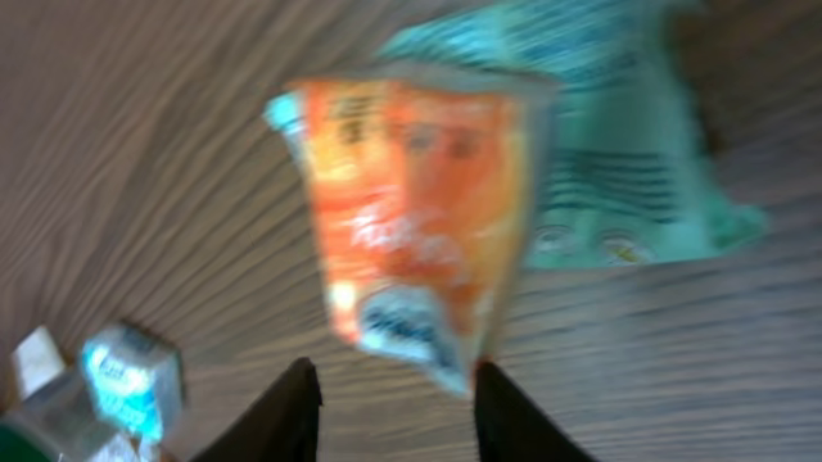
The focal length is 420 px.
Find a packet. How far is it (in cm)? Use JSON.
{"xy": [420, 136], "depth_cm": 8.0}
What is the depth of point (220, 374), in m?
0.265
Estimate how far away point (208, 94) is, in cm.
15.8
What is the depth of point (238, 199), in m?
0.181
